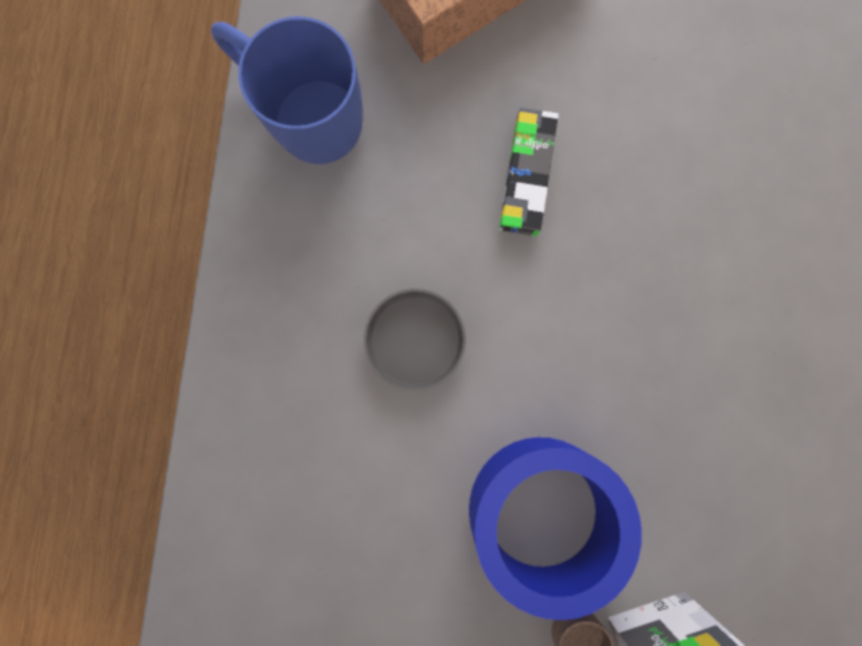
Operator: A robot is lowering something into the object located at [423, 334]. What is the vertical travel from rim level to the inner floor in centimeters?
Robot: 1.2 cm
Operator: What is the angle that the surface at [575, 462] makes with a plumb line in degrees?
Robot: 90 degrees
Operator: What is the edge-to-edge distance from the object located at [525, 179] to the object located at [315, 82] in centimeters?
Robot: 10.9 cm
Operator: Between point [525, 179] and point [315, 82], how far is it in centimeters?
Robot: 17.2 cm
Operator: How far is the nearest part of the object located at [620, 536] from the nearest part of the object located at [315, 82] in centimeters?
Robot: 23.8 cm
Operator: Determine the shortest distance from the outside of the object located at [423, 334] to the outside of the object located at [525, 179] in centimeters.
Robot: 6.6 cm
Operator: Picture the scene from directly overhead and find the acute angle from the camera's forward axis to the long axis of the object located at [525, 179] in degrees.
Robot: 5 degrees
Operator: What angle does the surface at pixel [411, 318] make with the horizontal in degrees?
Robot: 0 degrees
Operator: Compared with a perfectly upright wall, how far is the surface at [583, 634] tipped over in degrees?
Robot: 90 degrees
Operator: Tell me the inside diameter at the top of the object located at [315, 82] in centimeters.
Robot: 6.8 cm
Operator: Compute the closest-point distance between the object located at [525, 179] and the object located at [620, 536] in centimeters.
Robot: 14.5 cm
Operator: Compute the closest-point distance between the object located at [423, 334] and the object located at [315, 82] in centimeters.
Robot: 10.8 cm
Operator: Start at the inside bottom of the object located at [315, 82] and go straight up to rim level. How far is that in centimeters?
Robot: 6.5 cm
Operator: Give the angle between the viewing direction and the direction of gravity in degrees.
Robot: 4 degrees
